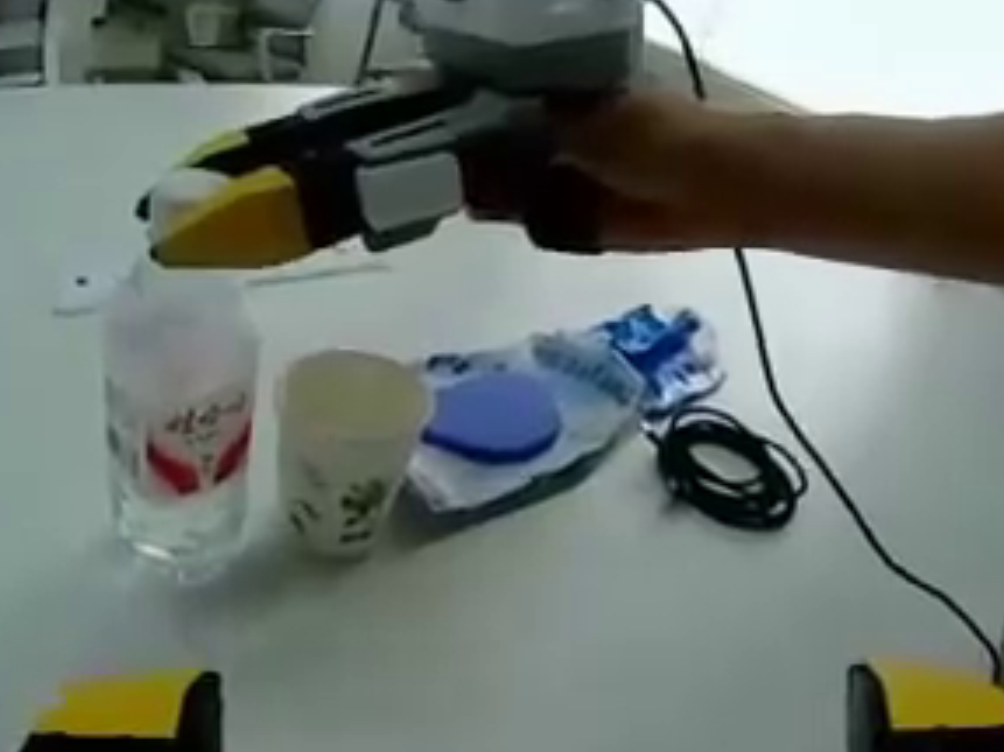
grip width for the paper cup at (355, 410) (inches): 2
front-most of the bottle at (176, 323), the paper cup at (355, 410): bottle
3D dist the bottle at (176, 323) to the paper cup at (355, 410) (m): 0.10
